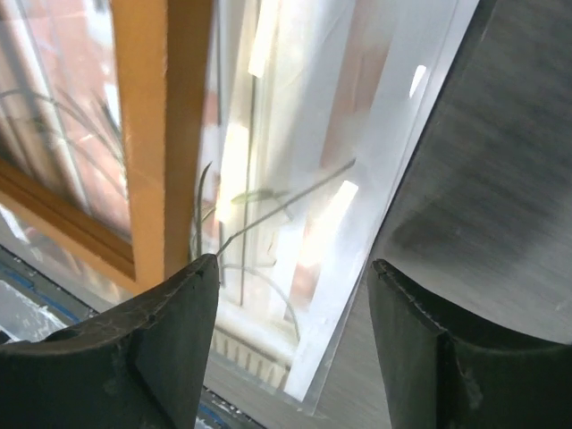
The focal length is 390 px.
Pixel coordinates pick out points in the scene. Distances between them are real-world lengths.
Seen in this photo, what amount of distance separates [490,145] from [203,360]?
11.1 cm

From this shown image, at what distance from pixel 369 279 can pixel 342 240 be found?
0.02 m

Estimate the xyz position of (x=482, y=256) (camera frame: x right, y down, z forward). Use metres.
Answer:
(0.068, 0.015, 0.130)

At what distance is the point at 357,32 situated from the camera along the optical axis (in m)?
0.10

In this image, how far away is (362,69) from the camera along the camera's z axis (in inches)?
4.34

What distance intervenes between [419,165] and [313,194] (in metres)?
0.04

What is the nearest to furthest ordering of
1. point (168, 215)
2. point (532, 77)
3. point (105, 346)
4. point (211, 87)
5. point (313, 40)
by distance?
point (105, 346), point (532, 77), point (313, 40), point (211, 87), point (168, 215)

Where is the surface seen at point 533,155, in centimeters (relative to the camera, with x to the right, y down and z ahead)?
(6.7, -1.6, 10.2)

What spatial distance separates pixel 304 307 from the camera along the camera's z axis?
0.20m

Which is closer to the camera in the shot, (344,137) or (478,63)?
(478,63)

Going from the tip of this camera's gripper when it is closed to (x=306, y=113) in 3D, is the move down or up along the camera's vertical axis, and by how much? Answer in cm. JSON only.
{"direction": "up", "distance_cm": 5.4}

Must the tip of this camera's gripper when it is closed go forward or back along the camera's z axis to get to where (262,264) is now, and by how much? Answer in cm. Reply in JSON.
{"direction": "forward", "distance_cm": 5.0}

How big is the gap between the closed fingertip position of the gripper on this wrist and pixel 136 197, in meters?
0.07

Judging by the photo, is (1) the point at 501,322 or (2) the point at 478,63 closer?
(2) the point at 478,63

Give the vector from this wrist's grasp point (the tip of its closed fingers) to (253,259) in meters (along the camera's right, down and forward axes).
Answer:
(-0.019, 0.003, 0.051)

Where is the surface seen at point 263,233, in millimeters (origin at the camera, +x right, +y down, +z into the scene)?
(-10, 9, 182)

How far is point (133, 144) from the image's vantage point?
14.3cm

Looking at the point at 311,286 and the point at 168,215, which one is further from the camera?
the point at 311,286

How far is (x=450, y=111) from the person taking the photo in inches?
4.16

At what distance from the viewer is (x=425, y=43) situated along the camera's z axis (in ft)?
0.32

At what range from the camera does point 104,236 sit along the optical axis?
24.8 cm

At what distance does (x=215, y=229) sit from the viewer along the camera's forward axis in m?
0.20

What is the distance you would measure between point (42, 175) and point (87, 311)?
227 mm

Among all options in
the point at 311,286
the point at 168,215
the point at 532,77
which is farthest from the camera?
the point at 311,286

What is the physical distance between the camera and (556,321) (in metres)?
0.13

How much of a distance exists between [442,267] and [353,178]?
48 millimetres
